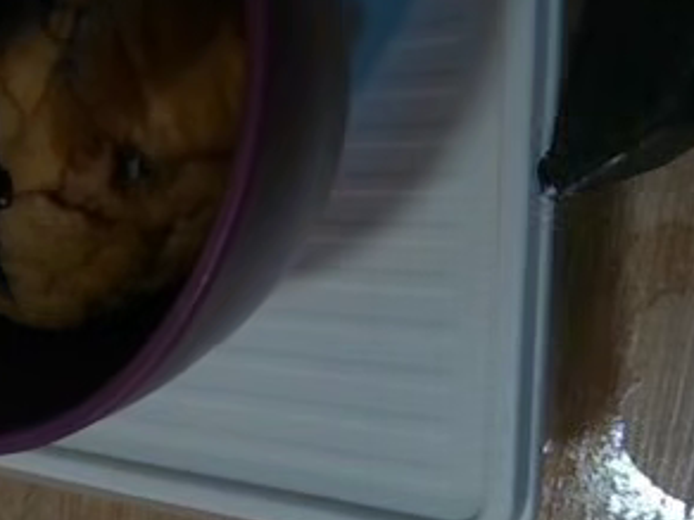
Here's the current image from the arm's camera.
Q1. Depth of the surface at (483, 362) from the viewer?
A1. Roughly 6 inches.

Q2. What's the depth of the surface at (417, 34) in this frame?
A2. Roughly 6 inches.

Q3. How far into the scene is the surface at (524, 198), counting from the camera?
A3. Roughly 6 inches.

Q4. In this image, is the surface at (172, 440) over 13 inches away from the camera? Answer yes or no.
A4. No.

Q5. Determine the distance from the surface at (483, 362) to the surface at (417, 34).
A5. Roughly 2 inches.

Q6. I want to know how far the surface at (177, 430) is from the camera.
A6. Roughly 7 inches.

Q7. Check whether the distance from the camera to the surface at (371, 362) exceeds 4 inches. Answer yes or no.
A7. Yes.

